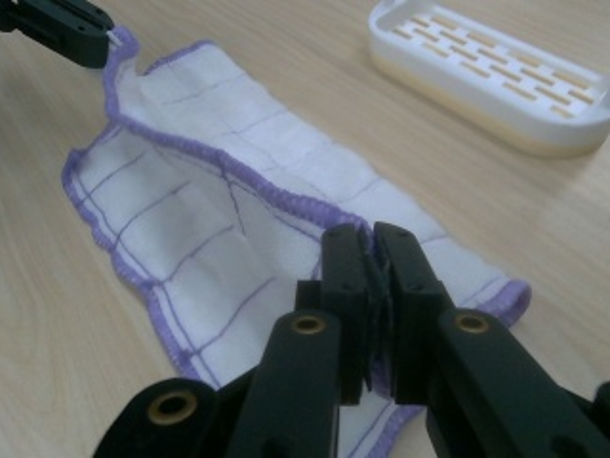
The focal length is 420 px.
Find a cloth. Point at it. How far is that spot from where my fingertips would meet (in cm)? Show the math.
Where the fingertips would meet: at (357, 253), depth ~ 11.2 cm
Cloth: at (206, 201), depth ~ 21.7 cm
Ahead = object depth - fingertip depth = 21.7 - 11.2 = 10.5 cm
Right of the fingertips ~ -7.1 cm
Down from the fingertips ~ -2.1 cm
Distance = sqrt(ahead**2 + right**2 + down**2) = sqrt(10.5**2 + (-7.1)**2 + (-2.1)**2) = 12.8 cm
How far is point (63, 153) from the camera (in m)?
0.27
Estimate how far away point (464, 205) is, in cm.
21.7
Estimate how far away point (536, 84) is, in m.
0.24
